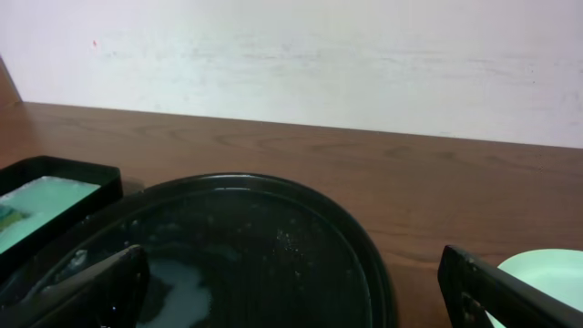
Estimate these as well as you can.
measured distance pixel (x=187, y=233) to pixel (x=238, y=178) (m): 0.107
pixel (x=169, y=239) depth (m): 0.339
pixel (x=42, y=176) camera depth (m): 0.456
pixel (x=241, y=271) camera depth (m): 0.295
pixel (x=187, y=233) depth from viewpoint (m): 0.345
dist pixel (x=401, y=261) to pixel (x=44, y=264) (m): 0.368
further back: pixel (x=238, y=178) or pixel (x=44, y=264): pixel (x=238, y=178)
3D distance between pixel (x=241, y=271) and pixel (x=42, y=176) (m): 0.384
